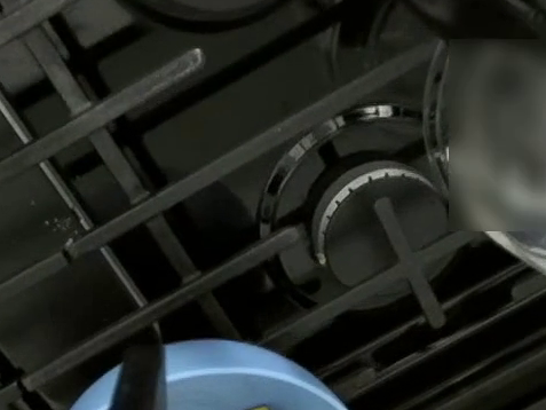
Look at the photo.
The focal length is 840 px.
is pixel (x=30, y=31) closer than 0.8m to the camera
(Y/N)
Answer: Y
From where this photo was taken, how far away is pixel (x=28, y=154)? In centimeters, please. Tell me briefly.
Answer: Pixel (x=28, y=154) is at a depth of 37.7cm.
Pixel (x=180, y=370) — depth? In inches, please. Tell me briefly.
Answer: The distance from the camera to pixel (x=180, y=370) is 14.4in.
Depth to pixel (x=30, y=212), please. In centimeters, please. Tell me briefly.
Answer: In this image, the depth of pixel (x=30, y=212) is roughly 42.9cm.
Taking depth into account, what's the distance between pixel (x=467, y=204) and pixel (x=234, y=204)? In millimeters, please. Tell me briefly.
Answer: The vector from pixel (x=467, y=204) to pixel (x=234, y=204) has a length of 147mm.
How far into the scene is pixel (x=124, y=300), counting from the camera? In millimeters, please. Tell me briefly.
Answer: Pixel (x=124, y=300) is at a depth of 460mm.
